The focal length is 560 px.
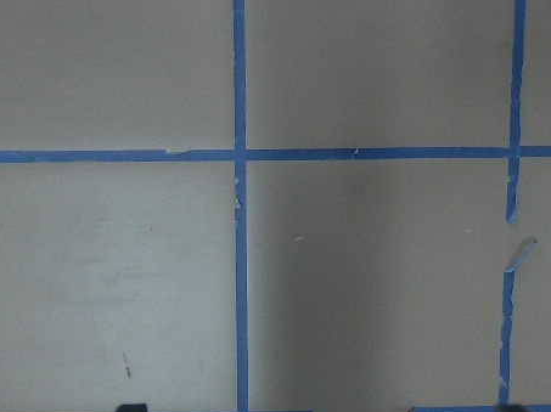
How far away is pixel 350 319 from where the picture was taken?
508 millimetres

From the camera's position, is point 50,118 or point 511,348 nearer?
point 50,118

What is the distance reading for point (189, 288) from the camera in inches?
19.68

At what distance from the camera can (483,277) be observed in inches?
19.97

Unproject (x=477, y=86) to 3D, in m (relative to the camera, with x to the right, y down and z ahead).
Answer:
(0.174, -0.103, 0.491)

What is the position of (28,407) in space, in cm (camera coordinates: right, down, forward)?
(-22.3, 18.3, 50.5)

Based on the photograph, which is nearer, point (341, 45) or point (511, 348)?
point (341, 45)

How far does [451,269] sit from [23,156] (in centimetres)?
38.8

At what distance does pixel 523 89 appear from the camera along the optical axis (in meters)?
0.492

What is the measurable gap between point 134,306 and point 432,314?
0.268 m

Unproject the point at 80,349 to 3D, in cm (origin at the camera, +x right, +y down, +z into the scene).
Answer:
(-17.4, 12.9, 50.2)

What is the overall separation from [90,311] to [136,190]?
117 mm

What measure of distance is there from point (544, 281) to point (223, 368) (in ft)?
0.987

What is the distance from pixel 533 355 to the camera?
0.516 meters

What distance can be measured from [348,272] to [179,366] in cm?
17.4

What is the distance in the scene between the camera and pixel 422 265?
1.656ft

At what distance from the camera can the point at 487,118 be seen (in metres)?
0.494

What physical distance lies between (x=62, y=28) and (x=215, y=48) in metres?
0.129

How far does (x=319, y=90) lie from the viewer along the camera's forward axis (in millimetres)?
487

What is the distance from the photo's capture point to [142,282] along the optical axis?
0.498 meters
